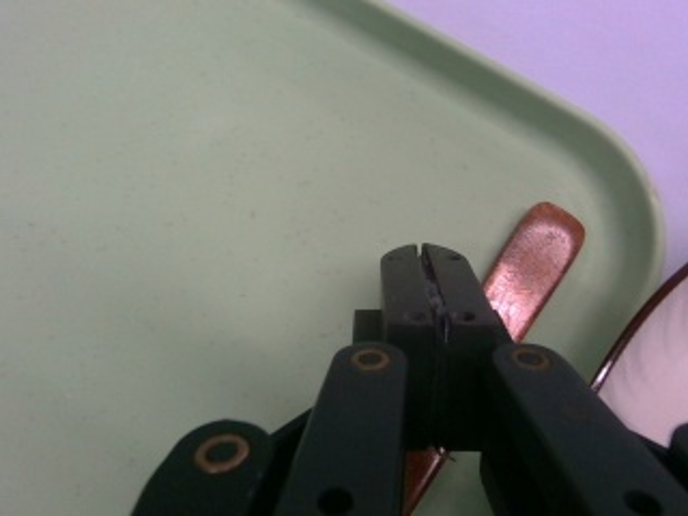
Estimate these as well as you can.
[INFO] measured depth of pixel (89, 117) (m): 0.140
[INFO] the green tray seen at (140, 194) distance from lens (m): 0.133
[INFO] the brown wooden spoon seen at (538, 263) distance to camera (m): 0.113
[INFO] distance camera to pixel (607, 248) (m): 0.116
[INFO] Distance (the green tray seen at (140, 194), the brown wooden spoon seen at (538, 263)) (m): 0.108
